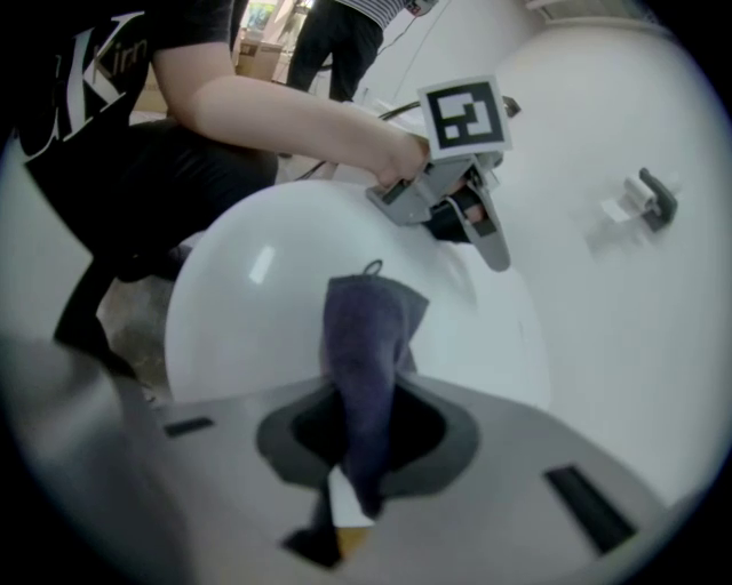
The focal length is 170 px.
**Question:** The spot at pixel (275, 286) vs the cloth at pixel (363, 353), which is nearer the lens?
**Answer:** the cloth

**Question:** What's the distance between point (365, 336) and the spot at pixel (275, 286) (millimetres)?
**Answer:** 73 millimeters

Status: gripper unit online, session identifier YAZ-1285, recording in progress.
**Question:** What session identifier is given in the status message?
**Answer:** The session identifier is YAZ-1285.

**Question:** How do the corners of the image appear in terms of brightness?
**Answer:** Dark, nearly black.

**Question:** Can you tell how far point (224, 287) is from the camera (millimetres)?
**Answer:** 94 millimeters

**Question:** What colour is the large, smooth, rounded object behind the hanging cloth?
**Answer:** The large rounded object is white.

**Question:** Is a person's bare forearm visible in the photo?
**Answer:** Yes, it is.

